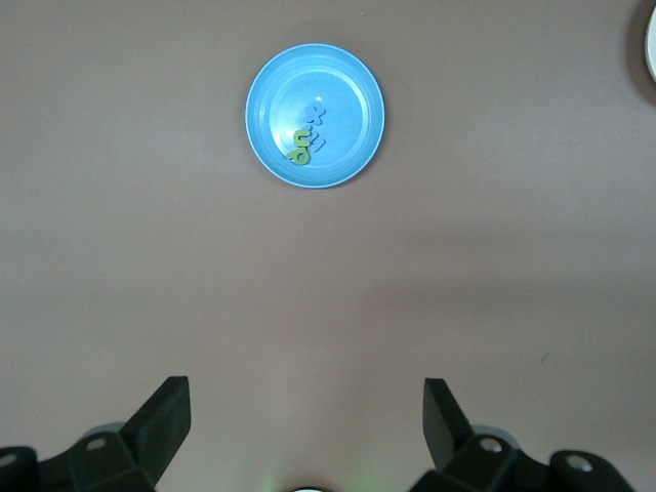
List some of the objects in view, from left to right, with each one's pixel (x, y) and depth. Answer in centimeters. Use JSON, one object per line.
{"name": "green letter", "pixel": [298, 134], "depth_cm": 58.7}
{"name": "green letter", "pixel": [299, 156], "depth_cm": 59.1}
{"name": "blue plate", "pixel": [315, 113], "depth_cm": 58.3}

